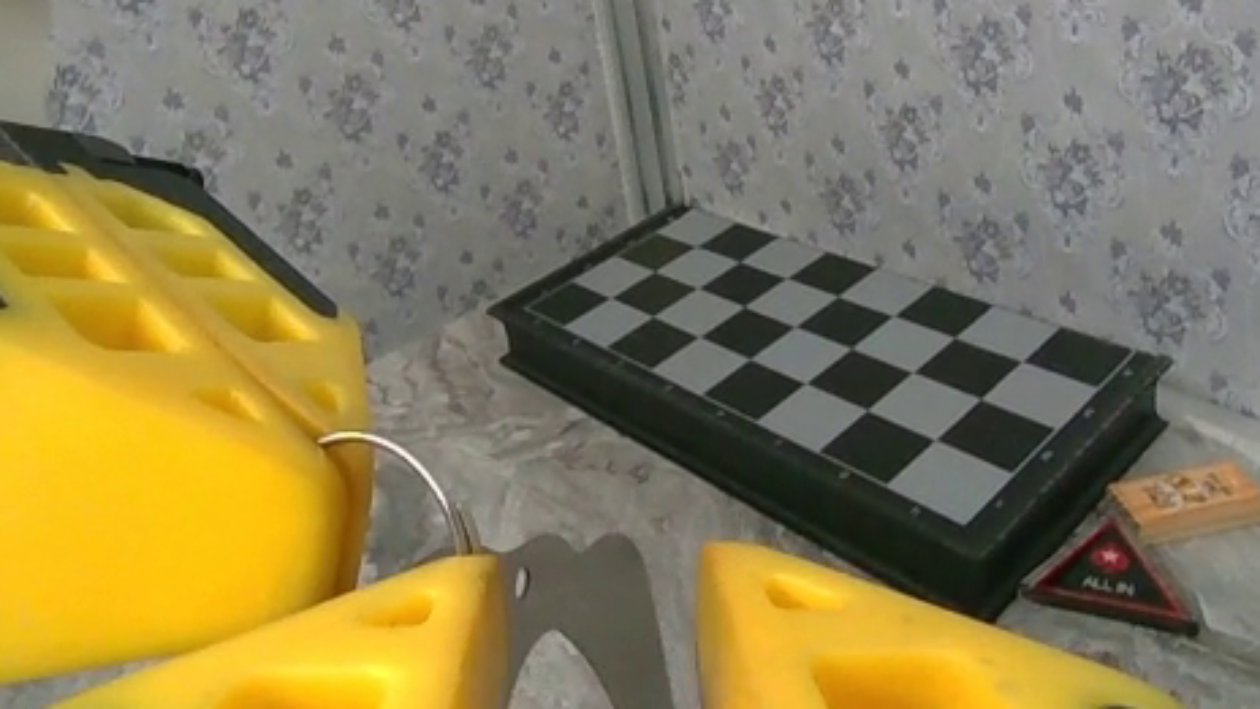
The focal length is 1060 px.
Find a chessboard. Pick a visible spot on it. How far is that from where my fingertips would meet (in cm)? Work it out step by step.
Where the fingertips would meet: pixel (599, 601), depth: about 9.3 cm
Chessboard: pixel (930, 430), depth: about 51.9 cm
Forward = object depth - fingertip depth = 51.9 - 9.3 = 42.6 cm
Right of the fingertips: about 16.7 cm
Down from the fingertips: about 7.8 cm
Straight-line distance = sqrt(forward^2 + right^2 + down^2) = sqrt(42.6^2 + 16.7^2 + 7.8^2) = 46.4 cm
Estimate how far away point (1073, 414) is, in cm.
51.1
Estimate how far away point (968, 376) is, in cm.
55.1
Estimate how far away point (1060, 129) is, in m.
0.60
